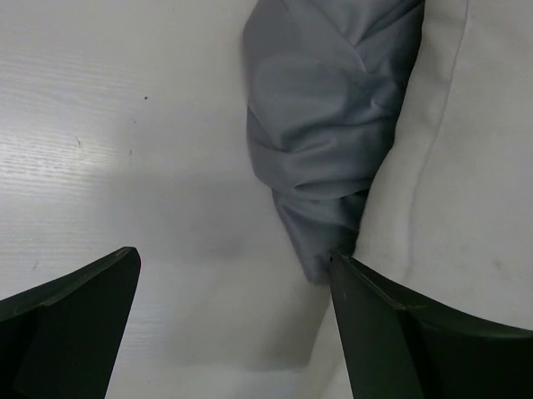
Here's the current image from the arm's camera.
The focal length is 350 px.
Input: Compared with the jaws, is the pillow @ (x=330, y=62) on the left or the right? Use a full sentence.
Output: The pillow @ (x=330, y=62) is positioned to the gripper's right.
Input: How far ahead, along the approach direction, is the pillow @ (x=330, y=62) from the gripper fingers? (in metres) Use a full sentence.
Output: The fingertips would draw even with the pillow @ (x=330, y=62) after a forward move of 0.240 meters.
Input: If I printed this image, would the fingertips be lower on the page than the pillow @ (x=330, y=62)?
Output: Yes.
